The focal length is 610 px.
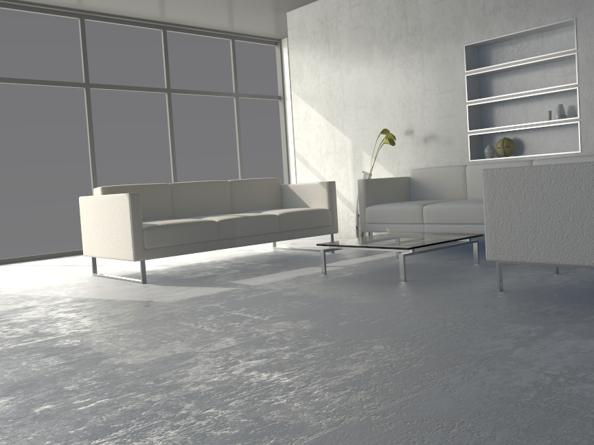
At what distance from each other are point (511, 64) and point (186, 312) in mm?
3415

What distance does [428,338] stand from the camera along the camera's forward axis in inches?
85.5

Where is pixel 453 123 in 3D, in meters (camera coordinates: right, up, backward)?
(1.36, 0.86, -5.30)

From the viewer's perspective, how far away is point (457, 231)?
4.40 metres

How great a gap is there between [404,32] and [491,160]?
149cm

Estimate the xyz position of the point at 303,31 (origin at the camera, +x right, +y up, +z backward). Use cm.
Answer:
(7, 207, -657)

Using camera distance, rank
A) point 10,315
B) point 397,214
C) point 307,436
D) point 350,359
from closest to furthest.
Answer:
point 307,436 → point 350,359 → point 10,315 → point 397,214

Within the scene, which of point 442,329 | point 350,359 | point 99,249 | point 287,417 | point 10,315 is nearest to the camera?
point 287,417

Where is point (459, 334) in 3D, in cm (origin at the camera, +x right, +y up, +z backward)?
(58, -40, -219)

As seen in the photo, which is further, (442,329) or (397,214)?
(397,214)

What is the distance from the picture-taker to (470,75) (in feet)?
17.1

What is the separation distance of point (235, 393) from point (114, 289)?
7.52 feet

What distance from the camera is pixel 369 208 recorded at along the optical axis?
4.99 meters

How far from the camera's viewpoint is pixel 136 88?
6636 mm

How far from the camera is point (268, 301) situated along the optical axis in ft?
10.0

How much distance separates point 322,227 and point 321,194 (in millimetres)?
304

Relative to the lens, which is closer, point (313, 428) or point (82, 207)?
point (313, 428)

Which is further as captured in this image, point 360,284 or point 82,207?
point 82,207

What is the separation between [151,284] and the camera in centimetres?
389

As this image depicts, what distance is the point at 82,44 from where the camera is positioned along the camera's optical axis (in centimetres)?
623

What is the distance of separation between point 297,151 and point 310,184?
168cm

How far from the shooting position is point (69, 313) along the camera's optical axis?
3.07 metres

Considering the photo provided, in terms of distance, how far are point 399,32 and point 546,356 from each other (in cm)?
435
